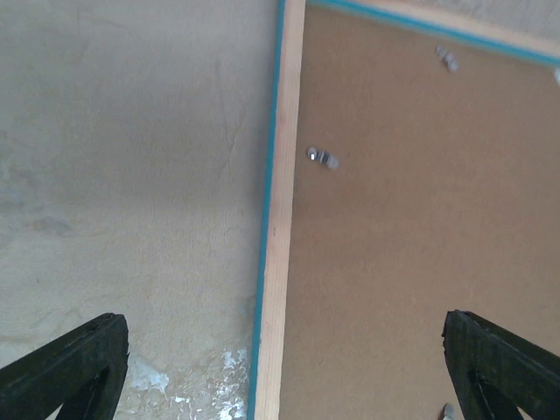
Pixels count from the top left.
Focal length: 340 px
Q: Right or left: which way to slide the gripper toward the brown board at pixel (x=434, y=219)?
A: Looks like right.
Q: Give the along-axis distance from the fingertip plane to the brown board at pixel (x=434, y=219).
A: Roughly 15.7 cm ahead of the tips.
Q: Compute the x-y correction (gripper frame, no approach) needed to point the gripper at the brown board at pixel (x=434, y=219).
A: Go 11.2 cm right and 4.4 cm down.
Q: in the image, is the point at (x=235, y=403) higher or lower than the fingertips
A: In the image, the point at (x=235, y=403) appears lower than the fingertips.
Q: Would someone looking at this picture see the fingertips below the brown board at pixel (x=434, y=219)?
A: Yes.
